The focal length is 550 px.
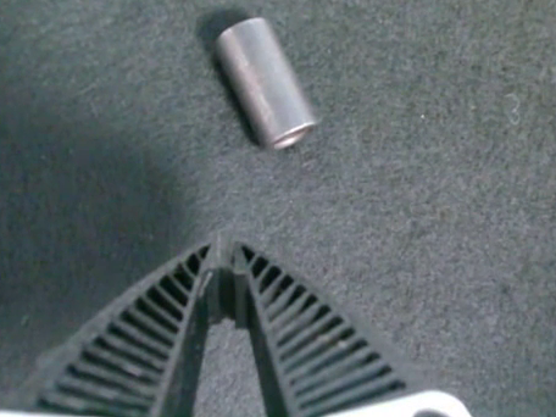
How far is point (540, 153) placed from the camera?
6.54 inches

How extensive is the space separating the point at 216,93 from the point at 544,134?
0.100 metres

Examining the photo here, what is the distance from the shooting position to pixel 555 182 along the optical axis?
165mm

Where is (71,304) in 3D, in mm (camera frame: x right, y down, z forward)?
(-51, 23, 139)

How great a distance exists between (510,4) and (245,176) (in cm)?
10.2

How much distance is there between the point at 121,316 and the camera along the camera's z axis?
0.325ft

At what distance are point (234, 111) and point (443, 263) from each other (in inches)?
2.84

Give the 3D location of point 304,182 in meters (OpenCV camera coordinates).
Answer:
(0.007, -0.007, 0.153)

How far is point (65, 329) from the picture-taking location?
13.8cm

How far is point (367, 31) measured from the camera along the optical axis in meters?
0.163

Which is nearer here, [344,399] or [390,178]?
[344,399]

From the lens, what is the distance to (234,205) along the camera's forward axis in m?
0.149

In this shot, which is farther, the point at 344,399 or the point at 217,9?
the point at 217,9

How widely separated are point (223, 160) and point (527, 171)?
0.090 metres

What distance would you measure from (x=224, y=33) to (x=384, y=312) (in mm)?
86

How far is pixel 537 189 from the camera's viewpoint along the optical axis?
0.538ft

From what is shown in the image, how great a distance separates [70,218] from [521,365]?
127 mm

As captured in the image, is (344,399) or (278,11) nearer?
(344,399)

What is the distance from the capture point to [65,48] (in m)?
0.147

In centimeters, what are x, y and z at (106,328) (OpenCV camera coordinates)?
(-2.9, 2.0, 9.5)

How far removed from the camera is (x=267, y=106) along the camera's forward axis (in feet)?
0.462
